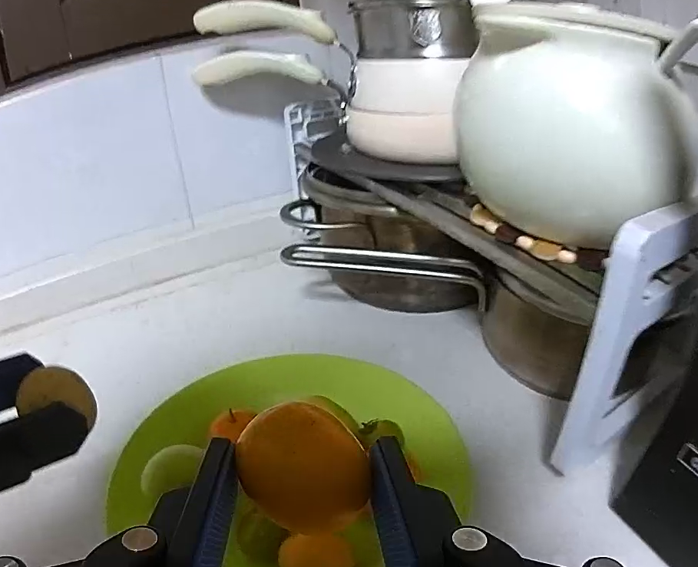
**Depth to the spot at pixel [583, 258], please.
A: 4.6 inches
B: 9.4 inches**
B

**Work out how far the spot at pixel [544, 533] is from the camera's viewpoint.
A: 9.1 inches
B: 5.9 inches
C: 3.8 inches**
A

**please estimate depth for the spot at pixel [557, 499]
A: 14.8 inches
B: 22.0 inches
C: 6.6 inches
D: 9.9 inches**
D

